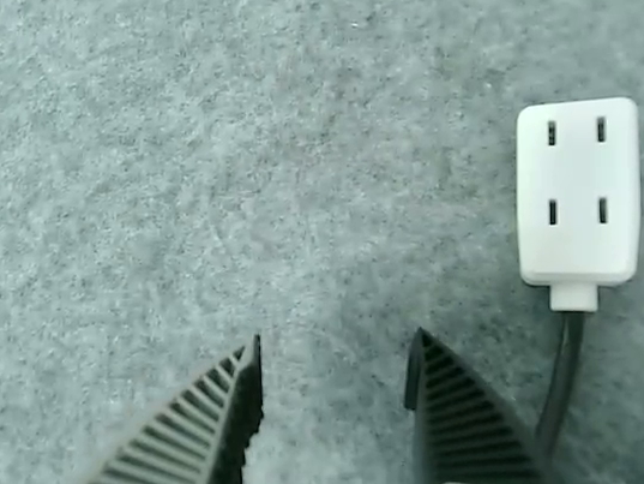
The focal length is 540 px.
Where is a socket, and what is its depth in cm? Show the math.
Location: (576, 191)
Edge pixels: (576, 101), (581, 310)
Apparent span = sqrt((581 - 576)**2 + (310 - 101)**2) = 209 px
True span ~ 5.6 cm
Distance = focal length * true span / apparent span = 540 * 5.6 / 209 = 14.5 cm
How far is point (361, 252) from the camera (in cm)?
17.6
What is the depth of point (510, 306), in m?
0.159
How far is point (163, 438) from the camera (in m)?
0.093
